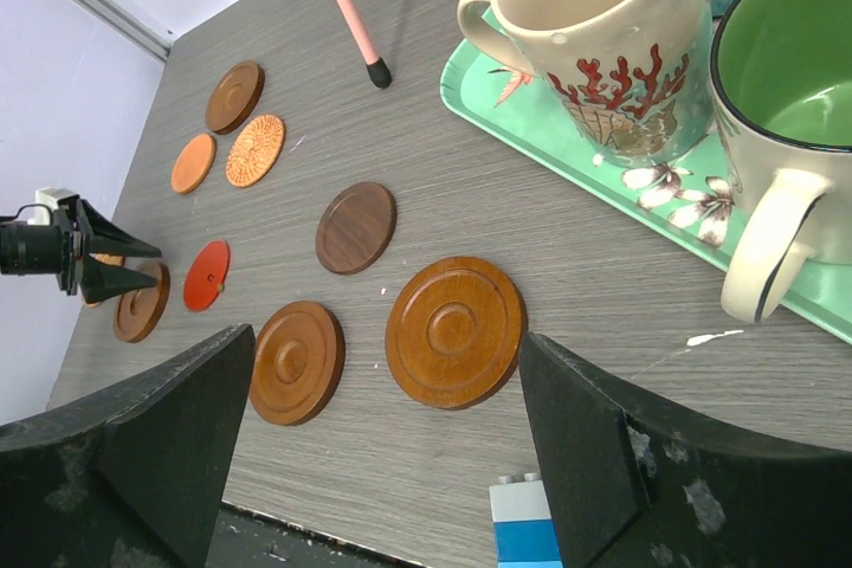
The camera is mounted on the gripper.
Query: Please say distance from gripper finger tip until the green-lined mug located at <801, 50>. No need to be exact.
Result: about 25 centimeters
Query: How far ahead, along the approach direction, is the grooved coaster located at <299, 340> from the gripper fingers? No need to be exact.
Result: about 17 centimeters
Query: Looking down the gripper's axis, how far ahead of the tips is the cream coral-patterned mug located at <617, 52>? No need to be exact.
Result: about 14 centimeters
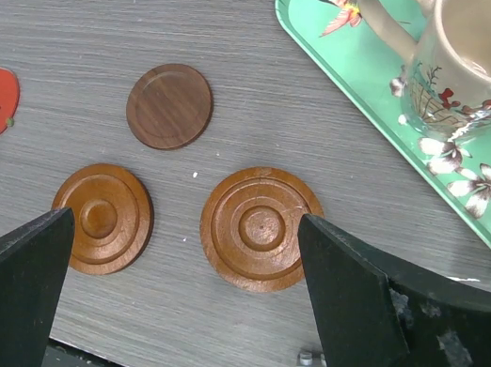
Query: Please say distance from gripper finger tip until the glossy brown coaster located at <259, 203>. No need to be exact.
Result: about 22 centimeters
